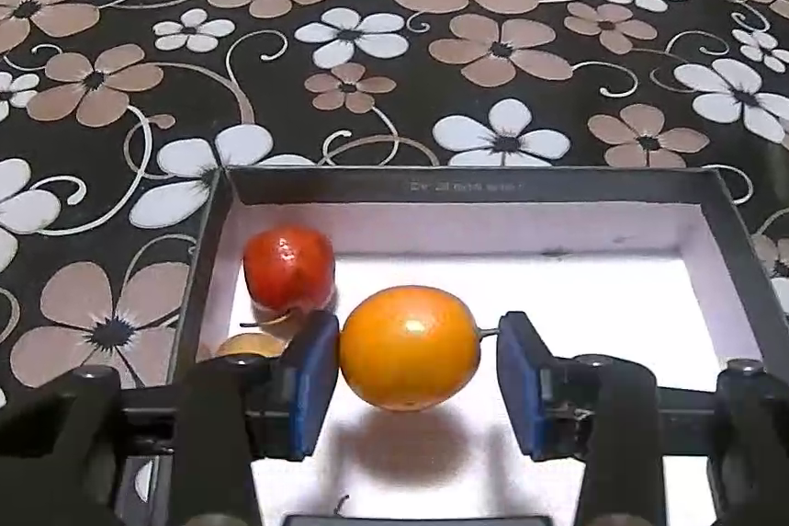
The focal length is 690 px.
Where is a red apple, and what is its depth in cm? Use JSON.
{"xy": [288, 269], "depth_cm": 20.9}
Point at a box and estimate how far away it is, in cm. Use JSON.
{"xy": [752, 272], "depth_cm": 20.4}
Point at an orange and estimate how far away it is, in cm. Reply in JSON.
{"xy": [410, 348], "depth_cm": 14.8}
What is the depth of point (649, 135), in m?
0.31
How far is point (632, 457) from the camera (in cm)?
7.4
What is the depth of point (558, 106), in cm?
32.5
